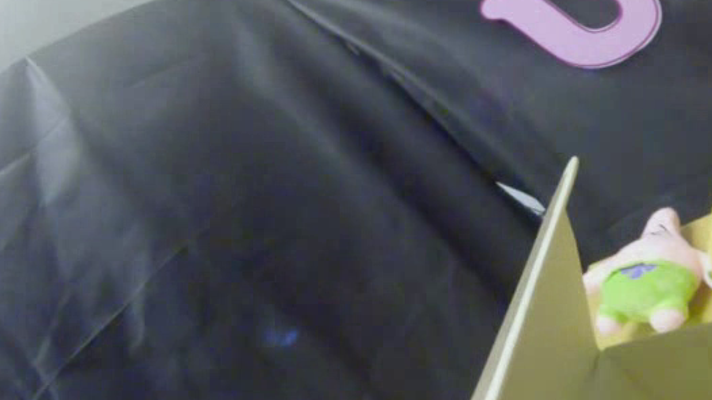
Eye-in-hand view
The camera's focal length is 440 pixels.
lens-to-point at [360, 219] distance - 806 millimeters.
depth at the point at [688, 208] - 756 millimeters.
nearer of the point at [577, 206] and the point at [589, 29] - The point at [589, 29].
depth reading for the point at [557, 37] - 778 millimeters.
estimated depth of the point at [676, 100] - 664 millimeters.
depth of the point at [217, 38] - 1021 millimeters.
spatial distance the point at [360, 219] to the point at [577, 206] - 543 millimeters.
